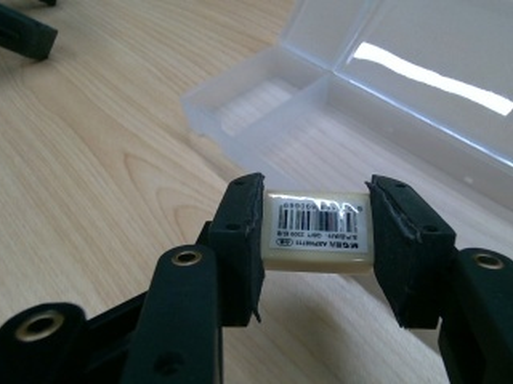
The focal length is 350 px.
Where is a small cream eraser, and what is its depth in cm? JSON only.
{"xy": [316, 234], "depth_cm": 9.3}
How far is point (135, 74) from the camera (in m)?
0.219
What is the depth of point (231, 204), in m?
0.085
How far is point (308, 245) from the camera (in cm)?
9.2
